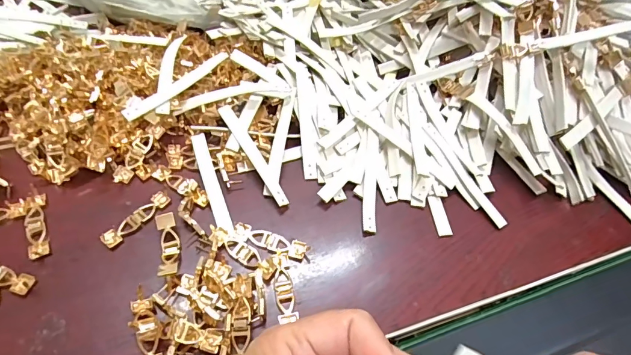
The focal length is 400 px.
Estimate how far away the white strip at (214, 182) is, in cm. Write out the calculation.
Opposite edges: (195, 135), (226, 230)
Real size ~ 7.3 cm
Size in pixels = sqrt((226 - 195)**2 + (230 - 135)**2) = 100 px
Distance = focal length * real size / size in pixels = 400 * 7.3 / 100 = 29.2 cm
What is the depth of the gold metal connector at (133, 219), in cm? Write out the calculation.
Opposite edges: (104, 244), (167, 195)
Real size ~ 5.6 cm
Size in pixels = sqrt((167 - 104)**2 + (244 - 195)**2) = 80 px
Distance = focal length * real size / size in pixels = 400 * 5.6 / 80 = 28.0 cm
